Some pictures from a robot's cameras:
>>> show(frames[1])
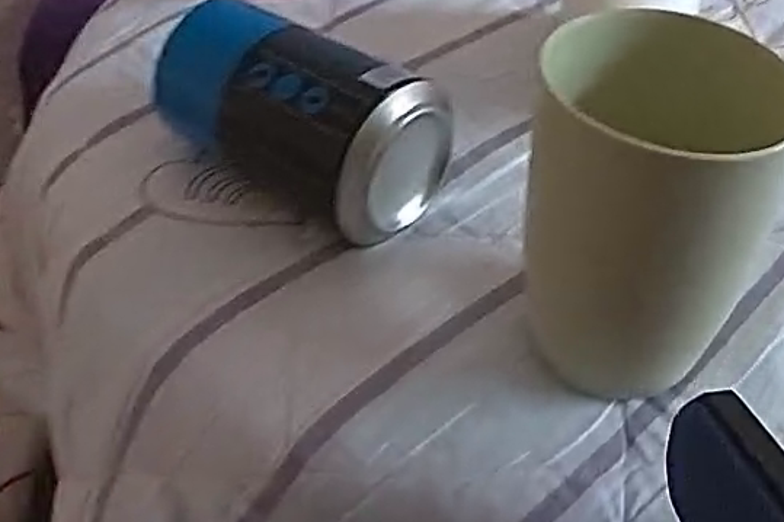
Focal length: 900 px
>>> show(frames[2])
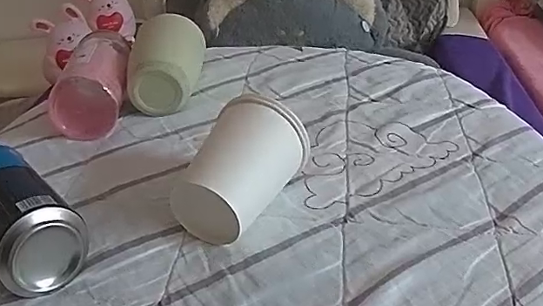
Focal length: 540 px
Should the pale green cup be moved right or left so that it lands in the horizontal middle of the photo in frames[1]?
Left.
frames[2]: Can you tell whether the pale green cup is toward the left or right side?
Left.
